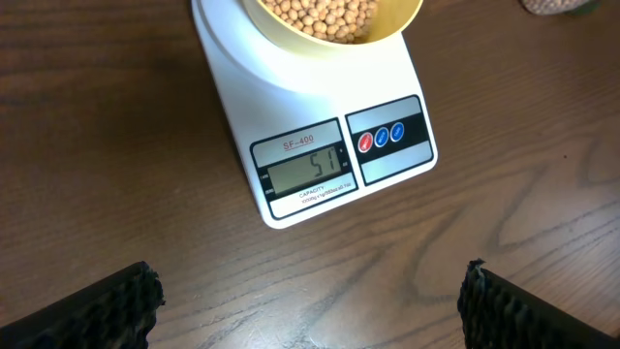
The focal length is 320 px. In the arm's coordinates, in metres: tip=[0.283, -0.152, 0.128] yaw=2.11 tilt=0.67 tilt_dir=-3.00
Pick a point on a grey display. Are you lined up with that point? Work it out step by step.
Grey display: at (304, 170)
Going straight down, the gripper lands at: (255, 249)
Gap right in the image: about 0.030 m
Gap up in the image: about 0.056 m
Image right, in the arm's axes = (cos(yaw), sin(yaw)) = (cos(2.11), sin(2.11)) = (-0.513, 0.858)
Image up, in the arm's axes = (-sin(yaw), cos(yaw)) = (-0.858, -0.513)
Move = gap right * image right + gap up * image up = 0.030 * (-0.513, 0.858) + 0.056 * (-0.858, -0.513) = (-0.063, -0.003) m
Target = tip + move = (0.283, -0.152) + (-0.063, -0.003) = (0.220, -0.155) m
Length of the move = sqrt((-0.063)^2 + (-0.003)^2) = 0.063 m
Lined up (within 0.02 m)? 0.063 >= 0.02, so no
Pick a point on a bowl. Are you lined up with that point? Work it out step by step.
Bowl: at (392, 15)
Going straight down, the gripper lands at: (255, 249)
Gap right in the image: about 0.075 m
Gap up in the image: about 0.151 m
Image right, in the arm's axes = (cos(yaw), sin(yaw)) = (cos(2.11), sin(2.11)) = (-0.513, 0.858)
Image up, in the arm's axes = (-sin(yaw), cos(yaw)) = (-0.858, -0.513)
Move = gap right * image right + gap up * image up = 0.075 * (-0.513, 0.858) + 0.151 * (-0.858, -0.513) = (-0.168, -0.013) m
Target = tip + move = (0.283, -0.152) + (-0.168, -0.013) = (0.115, -0.165) m
Length of the move = sqrt((-0.168)^2 + (-0.013)^2) = 0.169 m
Lined up (within 0.02 m)? 0.169 >= 0.02, so no
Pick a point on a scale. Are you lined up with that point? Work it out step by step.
Scale: at (327, 116)
Going straight down, the gripper lands at: (255, 249)
Gap right in the image: about 0.046 m
Gap up in the image: about 0.094 m
Image right, in the arm's axes = (cos(yaw), sin(yaw)) = (cos(2.11), sin(2.11)) = (-0.513, 0.858)
Image up, in the arm's axes = (-sin(yaw), cos(yaw)) = (-0.858, -0.513)
Move = gap right * image right + gap up * image up = 0.046 * (-0.513, 0.858) + 0.094 * (-0.858, -0.513) = (-0.104, -0.009) m
Target = tip + move = (0.283, -0.152) + (-0.104, -0.009) = (0.179, -0.161) m
Length of the move = sqrt((-0.104)^2 + (-0.009)^2) = 0.104 m
Lined up (within 0.02 m)? 0.104 >= 0.02, so no
